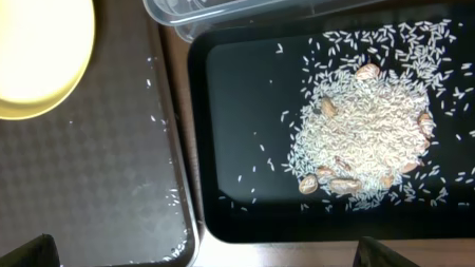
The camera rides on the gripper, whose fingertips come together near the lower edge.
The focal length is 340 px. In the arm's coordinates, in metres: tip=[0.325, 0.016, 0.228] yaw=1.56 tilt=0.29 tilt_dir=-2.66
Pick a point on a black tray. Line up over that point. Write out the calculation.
Black tray: at (239, 107)
Going straight down, the gripper lands at: (238, 135)
Error right in the image ≈ 0.001 m
Error up in the image ≈ 0.027 m
Image right, in the arm's axes = (cos(yaw), sin(yaw)) = (cos(1.56), sin(1.56)) = (0.011, 1.000)
Image up, in the arm's axes = (-sin(yaw), cos(yaw)) = (-1.000, 0.011)
Move = error right * image right + error up * image up = 0.001 * (0.011, 1.000) + 0.027 * (-1.000, 0.011) = (-0.027, 0.001) m
Target = tip + move = (0.325, 0.016) + (-0.027, 0.001) = (0.298, 0.017) m
Distance to move = sqrt((-0.027)^2 + 0.001^2) = 0.027 m
Lined up before moving (within 0.02 m)? 0.027 >= 0.02, so no
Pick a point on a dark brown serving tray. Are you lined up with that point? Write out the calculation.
Dark brown serving tray: at (72, 174)
Going straight down, the gripper lands at: (238, 135)
Error right in the image ≈ -0.174 m
Error up in the image ≈ -0.047 m
Image right, in the arm's axes = (cos(yaw), sin(yaw)) = (cos(1.56), sin(1.56)) = (0.011, 1.000)
Image up, in the arm's axes = (-sin(yaw), cos(yaw)) = (-1.000, 0.011)
Move = error right * image right + error up * image up = -0.174 * (0.011, 1.000) + (-0.047) * (-1.000, 0.011) = (0.045, -0.175) m
Target = tip + move = (0.325, 0.016) + (0.045, -0.175) = (0.370, -0.159) m
Distance to move = sqrt(0.045^2 + (-0.175)^2) = 0.181 m
Lined up (within 0.02 m)? 0.181 >= 0.02, so no
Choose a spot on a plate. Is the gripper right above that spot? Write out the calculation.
Plate: at (4, 8)
Going straight down, the gripper lands at: (238, 135)
Error right in the image ≈ -0.230 m
Error up in the image ≈ 0.121 m
Image right, in the arm's axes = (cos(yaw), sin(yaw)) = (cos(1.56), sin(1.56)) = (0.011, 1.000)
Image up, in the arm's axes = (-sin(yaw), cos(yaw)) = (-1.000, 0.011)
Move = error right * image right + error up * image up = -0.230 * (0.011, 1.000) + 0.121 * (-1.000, 0.011) = (-0.124, -0.229) m
Target = tip + move = (0.325, 0.016) + (-0.124, -0.229) = (0.201, -0.213) m
Distance to move = sqrt((-0.124)^2 + (-0.229)^2) = 0.260 m
Lined up (within 0.02 m)? 0.260 >= 0.02, so no
